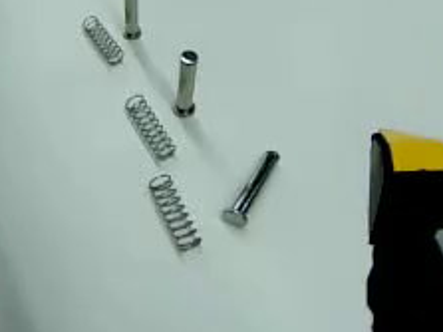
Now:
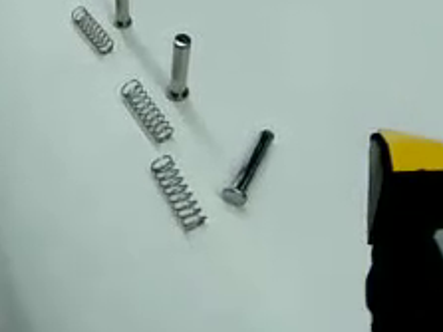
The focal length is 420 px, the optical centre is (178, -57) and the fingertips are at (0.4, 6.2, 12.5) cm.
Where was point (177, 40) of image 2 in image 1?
[184, 57]
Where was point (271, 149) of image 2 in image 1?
[275, 170]
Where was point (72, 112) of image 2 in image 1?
[77, 123]
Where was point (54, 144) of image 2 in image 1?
[57, 154]
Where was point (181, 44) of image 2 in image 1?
[188, 61]
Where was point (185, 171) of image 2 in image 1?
[184, 191]
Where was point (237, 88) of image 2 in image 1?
[244, 105]
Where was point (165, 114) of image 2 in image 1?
[169, 131]
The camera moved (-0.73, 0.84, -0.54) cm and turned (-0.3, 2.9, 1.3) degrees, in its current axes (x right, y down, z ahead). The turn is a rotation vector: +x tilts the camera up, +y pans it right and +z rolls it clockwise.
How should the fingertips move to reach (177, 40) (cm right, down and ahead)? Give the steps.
In image 1: (184, 57)
Lens distortion: small
Corrected for the turn = (184, 57) rotated by (0.3, -2.9, -1.3) degrees = (165, 55)
Disparity in y = 55 - 40 = 15 px
Pixels from centre = 55 - (-57) = 112 px
Depth = (focal length × move down - pixels from centre × move ahead) / disparity = (420 × 0.84 - 112 × (-0.54)) / 15 = (352.8 - (-60.48)) / 15 = 413.28 / 15 = 27.6 cm
Right of the camera = (x - centre x) × depth / focal length = (177 - 178) × 27.6 / 420 = -0.1 cm
Down from the camera = (y - centre y) × depth / focal length = (40 - (-57)) × 27.6 / 420 = 6.4 cm
Offset = (right, down, depth) - fingertips = (-0.1, 6.4, 27.6) - (0.4, 6.2, 12.5) = (-0.5, 0.2, 15.1) cm
Between the fingers? no
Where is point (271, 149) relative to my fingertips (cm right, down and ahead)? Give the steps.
In image 1: (275, 170)
Lens distortion: too large to triangulate
Depth by eye ≈ 26.1 cm
Right of the camera ≈ 6.4 cm
Down from the camera ≈ 14.3 cm
Offset = (right, down, depth) - fingertips = (6.4, 14.3, 26.1) - (0.4, 6.2, 12.5) = (6.0, 8.1, 13.6) cm
Between the fingers? no
